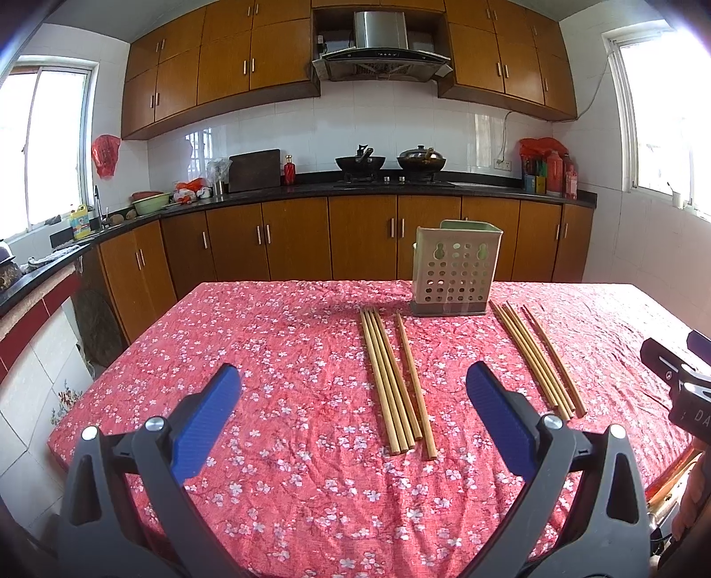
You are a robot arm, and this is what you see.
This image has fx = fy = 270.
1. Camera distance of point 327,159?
186 cm
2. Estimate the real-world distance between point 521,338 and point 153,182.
281 cm
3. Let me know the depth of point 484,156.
182 cm
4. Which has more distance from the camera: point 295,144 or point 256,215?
point 295,144
